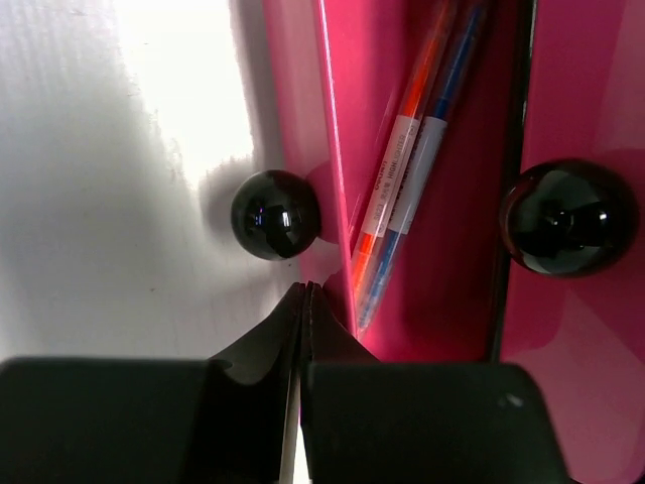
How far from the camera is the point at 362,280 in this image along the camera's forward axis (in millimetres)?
171

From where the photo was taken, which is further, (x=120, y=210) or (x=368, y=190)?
(x=368, y=190)

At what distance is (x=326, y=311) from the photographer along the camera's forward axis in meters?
0.115

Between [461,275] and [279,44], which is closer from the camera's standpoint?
[279,44]

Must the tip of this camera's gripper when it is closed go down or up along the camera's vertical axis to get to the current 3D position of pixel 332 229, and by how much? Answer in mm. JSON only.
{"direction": "up", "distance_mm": 23}

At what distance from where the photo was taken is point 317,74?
0.379 feet

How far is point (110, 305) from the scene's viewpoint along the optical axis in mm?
150

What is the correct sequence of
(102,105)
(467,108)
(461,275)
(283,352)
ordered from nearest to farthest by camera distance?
(283,352) < (102,105) < (467,108) < (461,275)

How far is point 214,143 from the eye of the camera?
0.148 metres

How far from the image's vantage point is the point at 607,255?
93 millimetres

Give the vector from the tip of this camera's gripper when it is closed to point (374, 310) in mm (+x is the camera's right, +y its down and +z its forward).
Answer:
(30, 11, 29)

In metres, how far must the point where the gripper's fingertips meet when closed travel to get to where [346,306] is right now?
0.024

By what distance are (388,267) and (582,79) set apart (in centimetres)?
9.6

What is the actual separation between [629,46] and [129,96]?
142 mm

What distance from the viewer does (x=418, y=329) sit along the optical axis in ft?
0.626

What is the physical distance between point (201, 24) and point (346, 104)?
58mm

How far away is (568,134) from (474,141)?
0.214 feet

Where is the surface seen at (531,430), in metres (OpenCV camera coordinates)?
(0.016, 0.014, 0.031)

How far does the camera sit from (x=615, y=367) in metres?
0.105

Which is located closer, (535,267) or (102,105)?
(535,267)

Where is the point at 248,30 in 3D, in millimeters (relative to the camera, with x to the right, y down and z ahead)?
(-27, -78, 141)

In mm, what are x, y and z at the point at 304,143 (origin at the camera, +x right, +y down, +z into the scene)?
(-6, -36, 136)

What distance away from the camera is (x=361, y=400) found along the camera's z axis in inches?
1.25

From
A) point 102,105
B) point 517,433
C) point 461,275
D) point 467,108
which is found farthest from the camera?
point 461,275

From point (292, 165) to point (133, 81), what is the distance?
0.200 ft

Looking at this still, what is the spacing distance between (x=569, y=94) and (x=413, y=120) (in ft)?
0.202

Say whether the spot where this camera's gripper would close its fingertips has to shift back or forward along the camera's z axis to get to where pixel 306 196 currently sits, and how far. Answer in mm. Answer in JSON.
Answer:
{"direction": "back", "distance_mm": 20}
